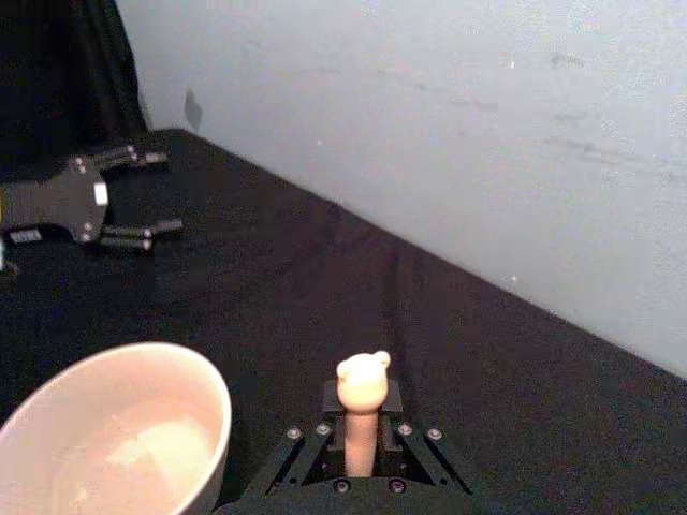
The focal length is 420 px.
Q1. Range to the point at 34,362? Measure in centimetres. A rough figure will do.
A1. 36cm from the camera.

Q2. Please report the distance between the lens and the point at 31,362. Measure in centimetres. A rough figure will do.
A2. It's about 36cm away.

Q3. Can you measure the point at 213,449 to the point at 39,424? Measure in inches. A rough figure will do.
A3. I'd say 4in.

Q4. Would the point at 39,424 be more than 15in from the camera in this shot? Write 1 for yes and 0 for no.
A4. 0

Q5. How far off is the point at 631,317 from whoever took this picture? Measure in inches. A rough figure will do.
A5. 14in.

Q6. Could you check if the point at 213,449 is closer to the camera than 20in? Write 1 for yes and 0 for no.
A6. 1

